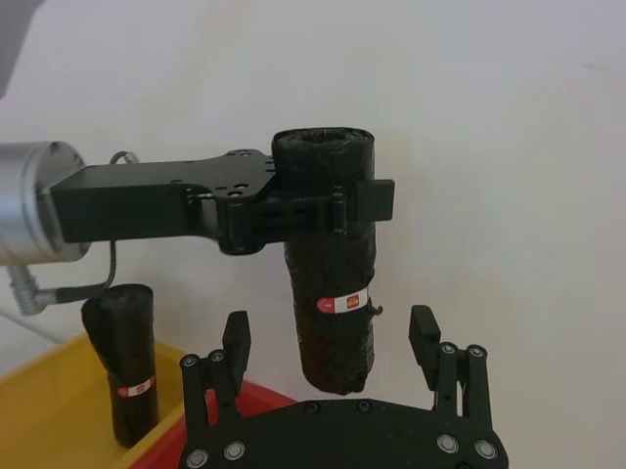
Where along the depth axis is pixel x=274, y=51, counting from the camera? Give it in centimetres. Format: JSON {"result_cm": 29.5}
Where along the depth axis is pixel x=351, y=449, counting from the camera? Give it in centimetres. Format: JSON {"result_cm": 9.8}
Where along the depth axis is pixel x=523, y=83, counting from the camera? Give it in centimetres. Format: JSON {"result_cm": 23.1}
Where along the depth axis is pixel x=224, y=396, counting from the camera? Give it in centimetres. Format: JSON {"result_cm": 13.1}
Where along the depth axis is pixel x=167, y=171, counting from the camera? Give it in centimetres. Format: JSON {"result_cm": 17.9}
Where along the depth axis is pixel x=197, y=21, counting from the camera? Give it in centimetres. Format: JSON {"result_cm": 31.4}
